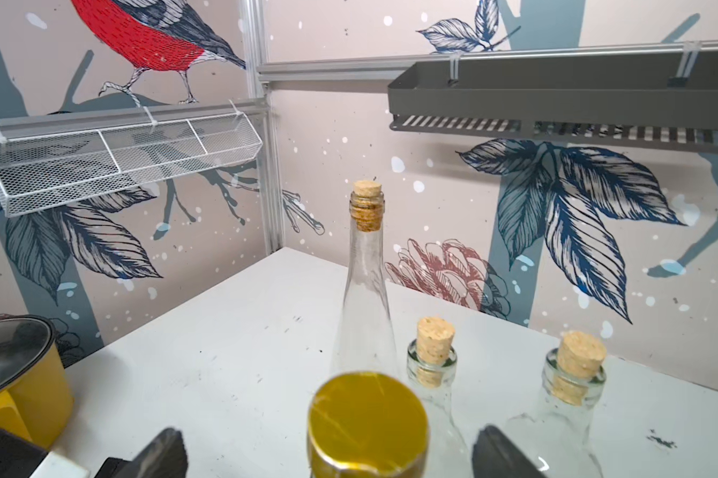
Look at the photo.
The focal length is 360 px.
**Is the gripper to the left of the small bottle at (431, 353) in the image? Yes or no?**
yes

**Along the direction of approach, how far does the small bottle at (431, 353) lie ahead of the tips? Round it. Answer in a sentence.**
That'd be 10 centimetres.

**which way to nudge the arm for the tall bottle at (363, 348), left or right
Answer in a sentence.**
It's right for the tall bottle at (363, 348).

